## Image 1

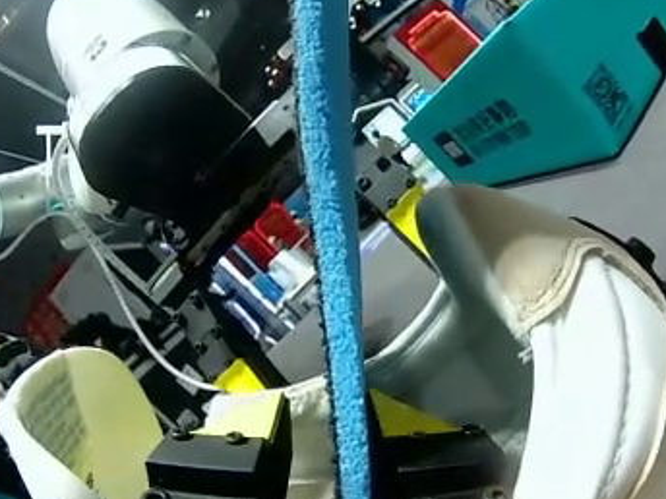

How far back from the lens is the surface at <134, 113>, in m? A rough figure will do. 0.15
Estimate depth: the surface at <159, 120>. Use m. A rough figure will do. 0.16
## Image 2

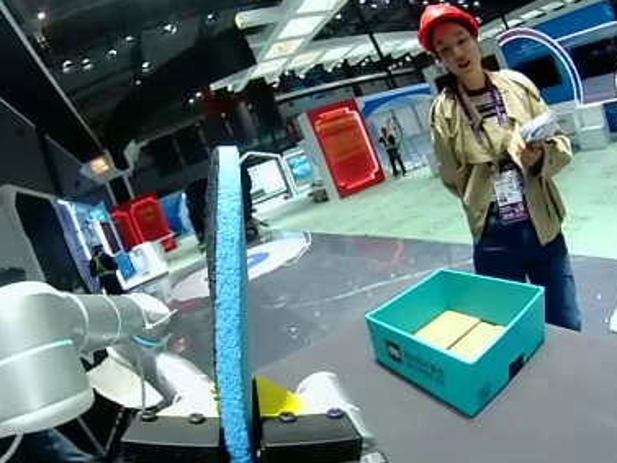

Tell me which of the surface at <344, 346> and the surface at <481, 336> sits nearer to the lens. surface at <481, 336>
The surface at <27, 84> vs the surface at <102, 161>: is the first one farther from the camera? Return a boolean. False
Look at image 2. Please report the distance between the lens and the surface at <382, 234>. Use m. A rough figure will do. 4.98
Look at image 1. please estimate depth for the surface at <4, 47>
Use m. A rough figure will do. 3.99
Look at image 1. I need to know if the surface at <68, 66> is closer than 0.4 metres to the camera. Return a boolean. True
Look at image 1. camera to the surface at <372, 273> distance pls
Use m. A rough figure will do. 0.71
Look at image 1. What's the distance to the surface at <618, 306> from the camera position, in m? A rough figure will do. 0.07
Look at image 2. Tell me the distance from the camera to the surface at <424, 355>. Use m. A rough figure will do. 0.67
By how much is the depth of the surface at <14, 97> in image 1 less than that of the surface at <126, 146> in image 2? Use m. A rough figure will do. 2.65
